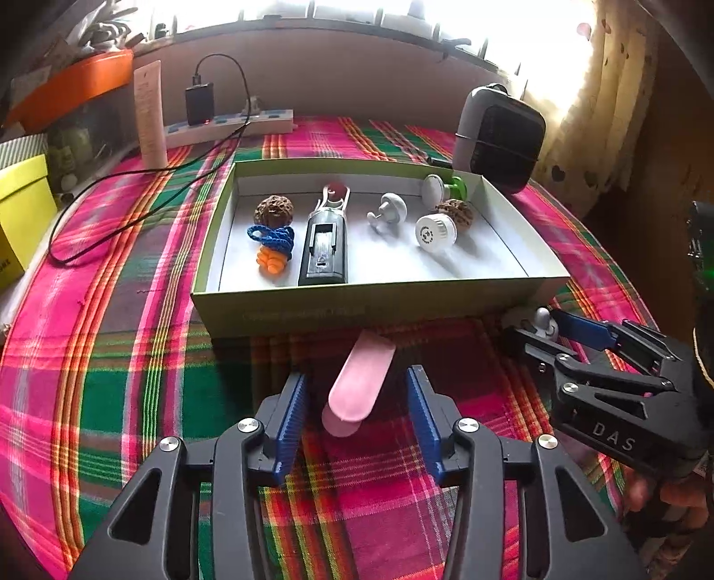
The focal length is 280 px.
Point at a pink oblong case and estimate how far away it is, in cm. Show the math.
Pixel: (366, 366)
Edges: (337, 376), (378, 396)
Apparent span = √((378 − 337)² + (396 − 376)²) = 46 px
Physical span ≈ 1.8 cm
Depth = focal length × physical span ÷ apparent span = 280 × 1.8 ÷ 46 = 11.0 cm
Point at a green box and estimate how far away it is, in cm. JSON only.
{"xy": [357, 308], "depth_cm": 13.2}
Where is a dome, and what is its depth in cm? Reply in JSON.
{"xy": [542, 319], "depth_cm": 14.0}
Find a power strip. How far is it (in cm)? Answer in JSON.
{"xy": [232, 127], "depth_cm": 31.2}
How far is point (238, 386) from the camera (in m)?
0.118
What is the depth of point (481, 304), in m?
0.155
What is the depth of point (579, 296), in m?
0.204
